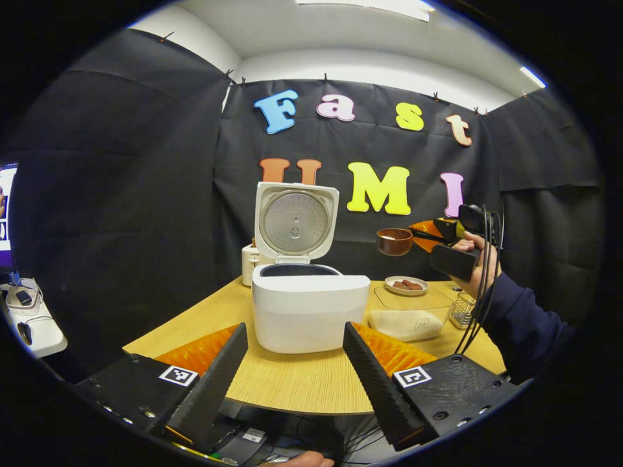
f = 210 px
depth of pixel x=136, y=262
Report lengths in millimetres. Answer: 592 millimetres
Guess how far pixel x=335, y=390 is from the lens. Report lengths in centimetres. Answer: 23.4 centimetres
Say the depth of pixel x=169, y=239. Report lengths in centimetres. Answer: 74.2 centimetres
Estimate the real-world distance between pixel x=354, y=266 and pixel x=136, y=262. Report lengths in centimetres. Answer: 99.7 centimetres
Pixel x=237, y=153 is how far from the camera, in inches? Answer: 38.0 inches
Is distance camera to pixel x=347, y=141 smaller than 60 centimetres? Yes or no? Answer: No
